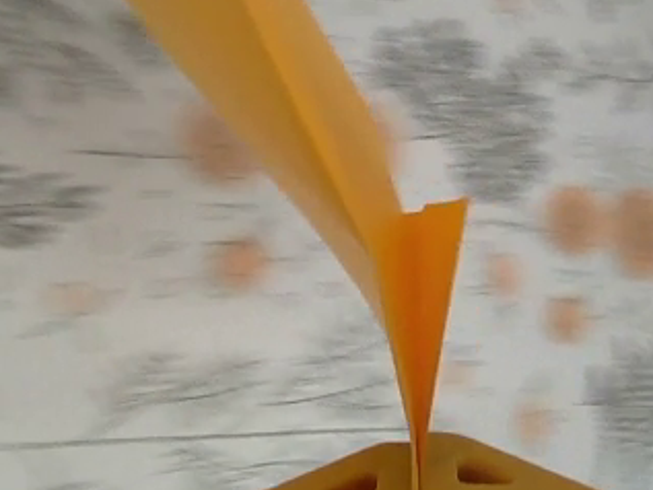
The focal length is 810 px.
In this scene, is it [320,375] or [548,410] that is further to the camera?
[548,410]

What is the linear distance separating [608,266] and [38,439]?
221 mm

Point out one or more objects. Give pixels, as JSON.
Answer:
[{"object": "paper", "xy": [225, 31]}]

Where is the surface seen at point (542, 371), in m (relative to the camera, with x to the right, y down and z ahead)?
(0.083, 0.048, 0.310)

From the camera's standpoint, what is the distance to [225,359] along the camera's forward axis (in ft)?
0.821

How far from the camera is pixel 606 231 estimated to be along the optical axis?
0.327 m

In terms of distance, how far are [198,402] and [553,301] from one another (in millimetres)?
144

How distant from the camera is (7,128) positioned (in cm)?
22.0

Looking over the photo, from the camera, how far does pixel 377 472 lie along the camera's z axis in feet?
0.275

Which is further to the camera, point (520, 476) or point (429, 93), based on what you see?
point (429, 93)

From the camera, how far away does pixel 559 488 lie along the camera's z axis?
0.077 metres

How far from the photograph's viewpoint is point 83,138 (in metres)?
0.229

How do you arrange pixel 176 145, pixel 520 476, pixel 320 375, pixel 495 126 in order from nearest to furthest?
pixel 520 476, pixel 176 145, pixel 320 375, pixel 495 126

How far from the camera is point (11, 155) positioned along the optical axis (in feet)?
0.725

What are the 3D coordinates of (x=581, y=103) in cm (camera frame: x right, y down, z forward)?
(10.4, -5.7, 32.0)

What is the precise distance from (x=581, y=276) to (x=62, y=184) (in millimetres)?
199

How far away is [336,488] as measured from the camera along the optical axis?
81 mm

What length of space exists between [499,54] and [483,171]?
0.046 metres
